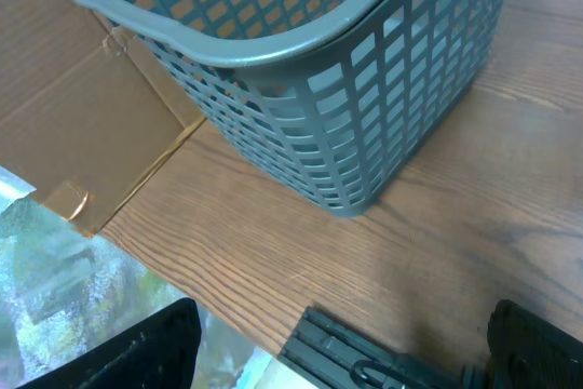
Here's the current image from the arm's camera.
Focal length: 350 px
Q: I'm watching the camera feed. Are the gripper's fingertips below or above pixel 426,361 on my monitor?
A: above
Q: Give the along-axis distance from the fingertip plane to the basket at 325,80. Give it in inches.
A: 6.6
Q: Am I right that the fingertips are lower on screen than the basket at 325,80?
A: yes
